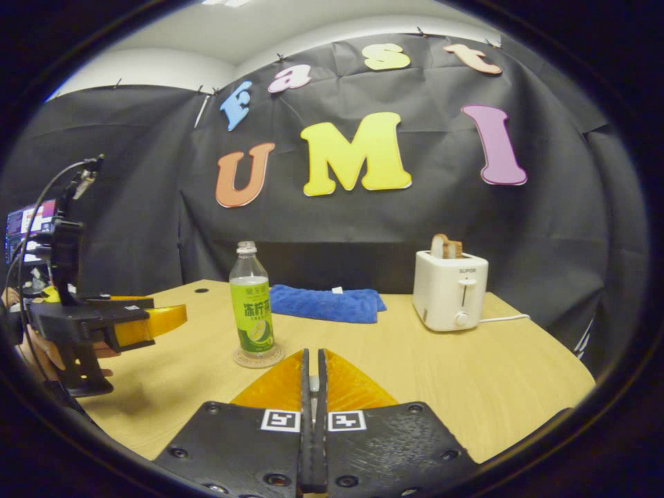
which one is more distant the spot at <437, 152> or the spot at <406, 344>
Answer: The spot at <437, 152>.
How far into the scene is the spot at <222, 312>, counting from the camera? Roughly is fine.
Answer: 51 cm.
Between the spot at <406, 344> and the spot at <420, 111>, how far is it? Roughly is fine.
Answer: 75 cm.
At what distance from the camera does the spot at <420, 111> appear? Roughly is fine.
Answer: 54 cm.
